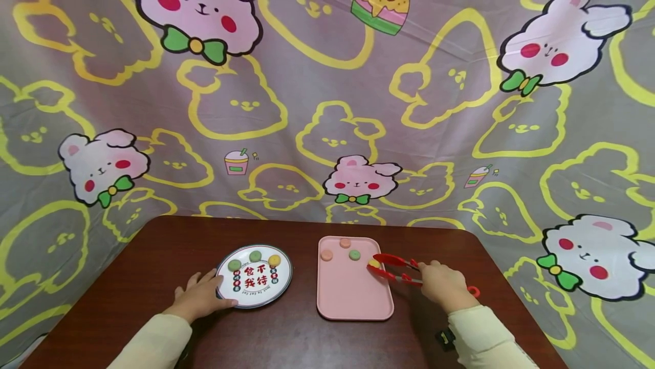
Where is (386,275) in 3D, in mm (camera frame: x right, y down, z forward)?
(141, 240, 575)

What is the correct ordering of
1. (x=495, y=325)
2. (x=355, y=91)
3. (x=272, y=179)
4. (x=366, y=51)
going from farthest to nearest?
(x=272, y=179)
(x=355, y=91)
(x=366, y=51)
(x=495, y=325)

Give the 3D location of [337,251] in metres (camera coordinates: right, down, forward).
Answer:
(0.026, 0.203, 0.657)

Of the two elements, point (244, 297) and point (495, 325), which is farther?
point (244, 297)

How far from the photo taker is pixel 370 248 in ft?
2.209

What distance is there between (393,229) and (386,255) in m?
0.179

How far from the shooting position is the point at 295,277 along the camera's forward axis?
58.5 centimetres

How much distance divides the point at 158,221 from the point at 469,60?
867mm

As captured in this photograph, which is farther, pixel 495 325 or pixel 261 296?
pixel 261 296

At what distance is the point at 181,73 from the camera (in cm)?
43.6

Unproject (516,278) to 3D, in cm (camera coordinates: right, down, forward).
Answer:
(47.4, 26.1, 60.5)

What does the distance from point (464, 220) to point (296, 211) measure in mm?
526

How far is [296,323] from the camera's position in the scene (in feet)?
1.645

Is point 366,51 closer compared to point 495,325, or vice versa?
point 495,325

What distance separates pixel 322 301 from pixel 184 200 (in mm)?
497

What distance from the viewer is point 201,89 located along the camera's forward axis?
462 millimetres

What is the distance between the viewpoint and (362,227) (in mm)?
762

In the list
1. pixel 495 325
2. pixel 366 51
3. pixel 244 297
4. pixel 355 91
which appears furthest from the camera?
pixel 244 297

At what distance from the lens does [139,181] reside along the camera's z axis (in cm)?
63.6

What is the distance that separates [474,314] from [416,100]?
409mm

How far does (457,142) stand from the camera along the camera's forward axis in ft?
1.755

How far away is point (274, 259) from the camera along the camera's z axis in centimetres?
61.3

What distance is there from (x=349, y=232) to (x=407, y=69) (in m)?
0.505
